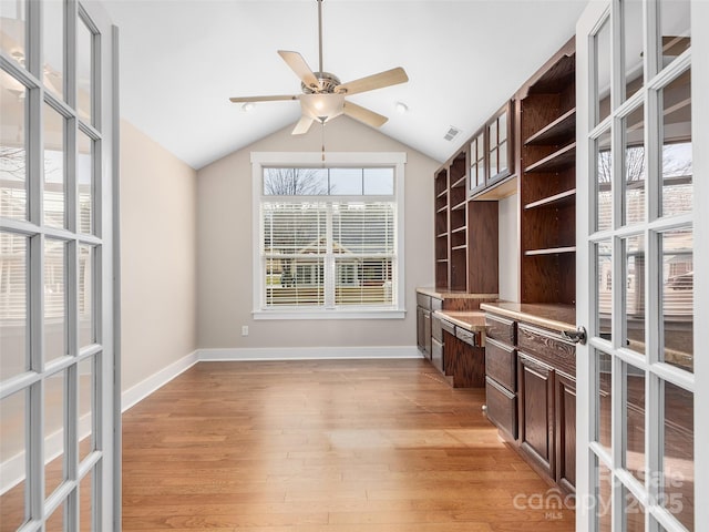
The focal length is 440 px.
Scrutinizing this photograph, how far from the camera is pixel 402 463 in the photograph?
256 cm

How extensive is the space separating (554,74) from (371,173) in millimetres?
3199

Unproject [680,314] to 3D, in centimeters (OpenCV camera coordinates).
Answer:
(68, 10, 93)

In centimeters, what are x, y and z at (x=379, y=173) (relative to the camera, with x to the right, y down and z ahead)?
(32, -120, 578)

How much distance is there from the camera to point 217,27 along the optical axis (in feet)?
10.6

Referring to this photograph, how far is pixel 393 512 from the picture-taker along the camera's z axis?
2062mm

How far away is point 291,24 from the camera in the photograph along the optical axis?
3.46 metres

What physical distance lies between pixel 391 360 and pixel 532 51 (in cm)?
366

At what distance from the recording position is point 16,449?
899 millimetres

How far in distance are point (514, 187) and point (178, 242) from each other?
11.6 feet

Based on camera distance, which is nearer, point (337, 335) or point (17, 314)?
point (17, 314)

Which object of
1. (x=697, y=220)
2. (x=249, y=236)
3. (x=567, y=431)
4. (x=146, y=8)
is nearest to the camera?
(x=697, y=220)

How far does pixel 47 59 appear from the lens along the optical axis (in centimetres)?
102

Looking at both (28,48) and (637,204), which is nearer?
(28,48)

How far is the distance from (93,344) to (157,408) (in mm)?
2739

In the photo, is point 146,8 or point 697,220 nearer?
point 697,220

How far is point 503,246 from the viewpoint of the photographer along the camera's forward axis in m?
4.22

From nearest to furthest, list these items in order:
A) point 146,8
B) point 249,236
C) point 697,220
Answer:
point 697,220 < point 146,8 < point 249,236

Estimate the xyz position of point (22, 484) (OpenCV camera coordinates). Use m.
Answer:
(-0.69, 0.46, 0.93)

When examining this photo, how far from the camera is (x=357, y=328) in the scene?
5.71m

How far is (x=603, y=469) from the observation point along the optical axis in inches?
50.7

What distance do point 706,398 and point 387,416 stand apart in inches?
109

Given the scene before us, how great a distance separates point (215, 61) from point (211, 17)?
0.52 metres
